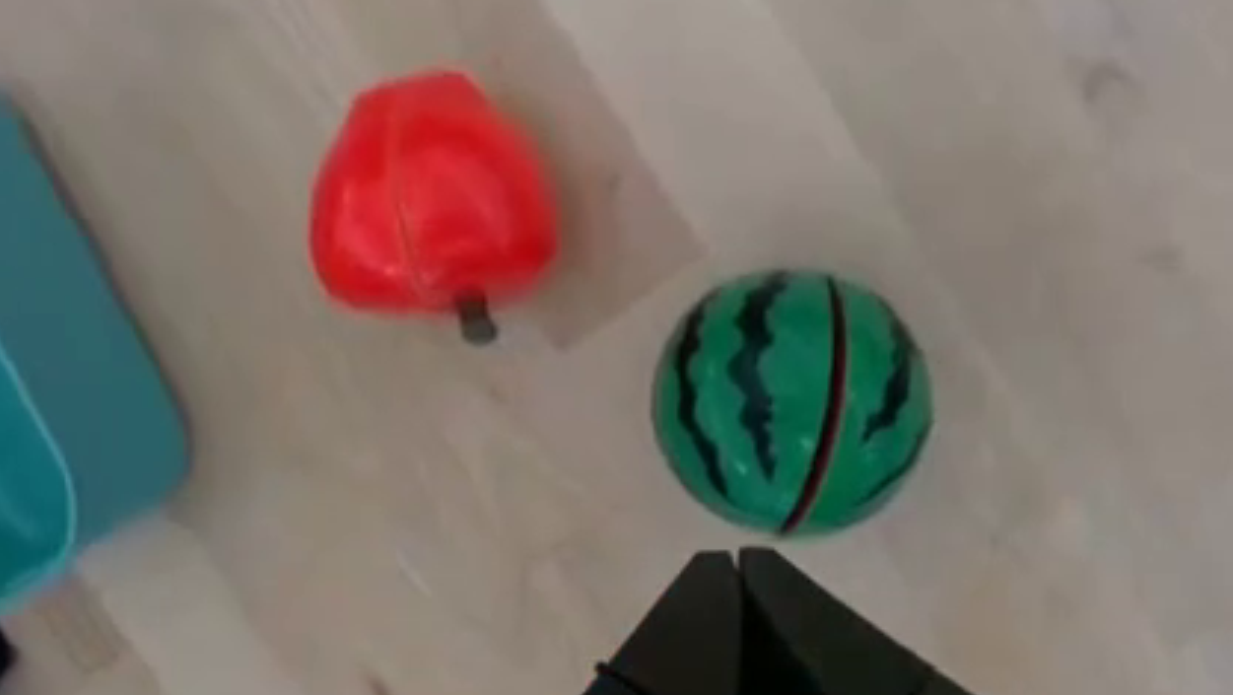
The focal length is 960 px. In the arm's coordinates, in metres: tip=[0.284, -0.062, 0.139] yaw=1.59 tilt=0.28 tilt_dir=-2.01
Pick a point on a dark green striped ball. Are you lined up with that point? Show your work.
Dark green striped ball: at (793, 409)
Spot straight below the gripper: (800, 416)
Error right in the image ≈ -0.001 m
Error up in the image ≈ 0.001 m
Image right, in the arm's axes = (cos(yaw), sin(yaw)) = (cos(1.59), sin(1.59)) = (-0.019, 1.000)
Image up, in the arm's axes = (-sin(yaw), cos(yaw)) = (-1.000, -0.019)
Move = error right × image right + error up × image up = -0.001 × (-0.019, 1.000) + 0.001 × (-1.000, -0.019) = (-0.001, -0.001) m
Goal = tip + move = (0.284, -0.062) + (-0.001, -0.001) = (0.283, -0.063) m
Distance to move = √((-0.001)² + (-0.001)²) = 0.001 m
Lined up (within 0.02 m)? 0.001 < 0.02, so yes
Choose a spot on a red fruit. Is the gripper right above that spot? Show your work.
Red fruit: at (433, 208)
Spot straight below the gripper: (800, 416)
Error right in the image ≈ -0.081 m
Error up in the image ≈ 0.040 m
Image right, in the arm's axes = (cos(yaw), sin(yaw)) = (cos(1.59), sin(1.59)) = (-0.019, 1.000)
Image up, in the arm's axes = (-sin(yaw), cos(yaw)) = (-1.000, -0.019)
Move = error right × image right + error up × image up = -0.081 × (-0.019, 1.000) + 0.040 × (-1.000, -0.019) = (-0.038, -0.082) m
Goal = tip + move = (0.284, -0.062) + (-0.038, -0.082) = (0.246, -0.144) m
Distance to move = √((-0.038)² + (-0.082)²) = 0.090 m
Lined up (within 0.02 m)? 0.090 ≥ 0.02, so no
